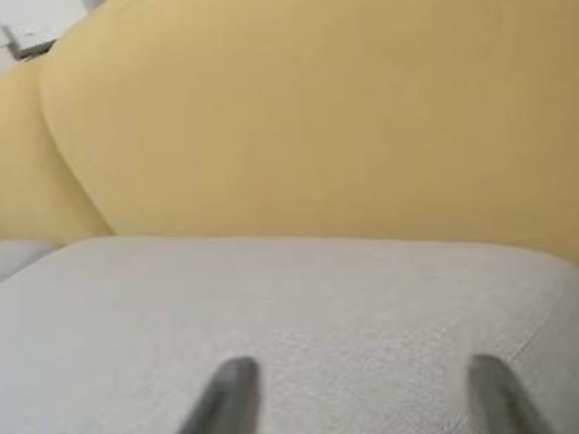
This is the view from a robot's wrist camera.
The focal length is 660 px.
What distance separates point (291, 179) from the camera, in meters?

0.796 m from the camera.

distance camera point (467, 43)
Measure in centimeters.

That's 53.2 cm.

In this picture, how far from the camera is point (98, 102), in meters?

It's roughly 1.086 m from the lens.

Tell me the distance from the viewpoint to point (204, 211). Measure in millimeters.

The depth is 997 mm.

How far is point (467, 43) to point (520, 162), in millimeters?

I'd say 104 mm.

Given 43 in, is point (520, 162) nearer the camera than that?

yes

